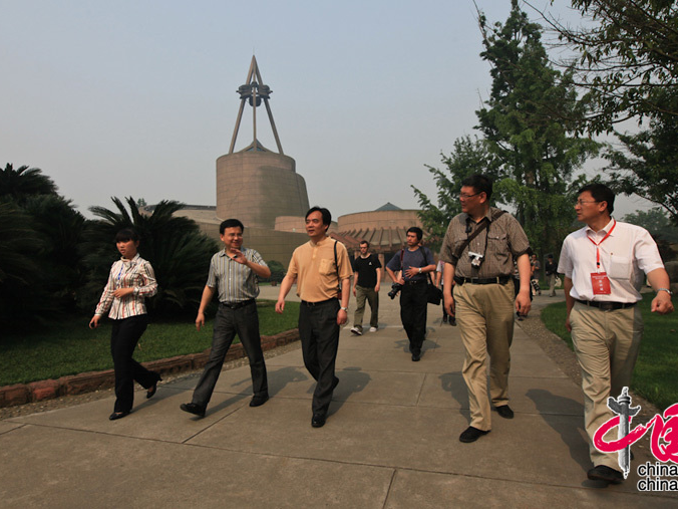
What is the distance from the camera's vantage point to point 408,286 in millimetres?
6601

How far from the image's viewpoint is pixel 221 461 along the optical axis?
3167 mm

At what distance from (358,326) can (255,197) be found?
5633cm

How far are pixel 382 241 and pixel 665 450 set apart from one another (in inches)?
1861

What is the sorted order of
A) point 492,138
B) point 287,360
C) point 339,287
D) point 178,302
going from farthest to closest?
1. point 492,138
2. point 178,302
3. point 287,360
4. point 339,287

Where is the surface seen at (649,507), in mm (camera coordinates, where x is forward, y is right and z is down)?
(2396, 1648, 1341)

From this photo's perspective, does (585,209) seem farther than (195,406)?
No

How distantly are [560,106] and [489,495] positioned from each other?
5934 mm

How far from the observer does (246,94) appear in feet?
253

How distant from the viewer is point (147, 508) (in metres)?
2.59

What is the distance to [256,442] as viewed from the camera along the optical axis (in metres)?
3.49

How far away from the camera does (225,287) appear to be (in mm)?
4443

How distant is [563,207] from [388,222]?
30218 millimetres

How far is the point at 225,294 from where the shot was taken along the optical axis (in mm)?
4435

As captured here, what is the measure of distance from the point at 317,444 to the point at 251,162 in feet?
210

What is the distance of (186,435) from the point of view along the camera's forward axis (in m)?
3.70

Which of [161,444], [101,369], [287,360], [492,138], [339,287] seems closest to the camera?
[161,444]

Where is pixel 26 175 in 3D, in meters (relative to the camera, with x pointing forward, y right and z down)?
(11.43, -7.53, -1.91)

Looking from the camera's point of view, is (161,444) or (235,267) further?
(235,267)

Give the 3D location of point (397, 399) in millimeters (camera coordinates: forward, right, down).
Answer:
(4494, 575, 1410)

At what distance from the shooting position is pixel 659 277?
275cm

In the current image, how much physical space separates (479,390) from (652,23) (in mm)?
4535

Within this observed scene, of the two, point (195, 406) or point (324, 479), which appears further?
point (195, 406)
